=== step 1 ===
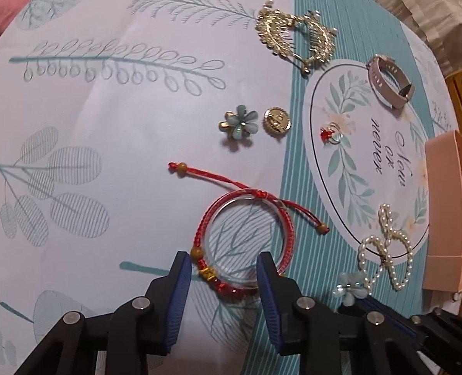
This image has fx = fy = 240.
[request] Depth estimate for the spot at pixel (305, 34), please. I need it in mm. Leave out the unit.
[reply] 189
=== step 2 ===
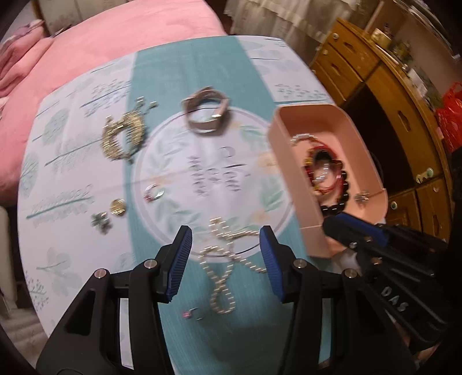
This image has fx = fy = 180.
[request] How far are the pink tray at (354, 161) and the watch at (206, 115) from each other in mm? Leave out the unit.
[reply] 230
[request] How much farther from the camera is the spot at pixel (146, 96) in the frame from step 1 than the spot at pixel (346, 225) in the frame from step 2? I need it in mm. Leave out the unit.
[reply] 23
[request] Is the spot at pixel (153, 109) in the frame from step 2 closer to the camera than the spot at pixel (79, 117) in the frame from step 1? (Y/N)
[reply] N
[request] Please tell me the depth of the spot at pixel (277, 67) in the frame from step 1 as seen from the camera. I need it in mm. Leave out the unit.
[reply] 169
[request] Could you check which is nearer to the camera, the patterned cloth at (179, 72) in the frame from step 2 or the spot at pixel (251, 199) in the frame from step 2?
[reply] spot at pixel (251, 199) in the frame from step 2
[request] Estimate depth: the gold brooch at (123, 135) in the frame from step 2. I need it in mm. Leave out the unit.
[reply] 213
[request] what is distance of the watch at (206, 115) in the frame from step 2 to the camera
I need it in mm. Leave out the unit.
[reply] 233
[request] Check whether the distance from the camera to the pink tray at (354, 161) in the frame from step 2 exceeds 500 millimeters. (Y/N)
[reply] N
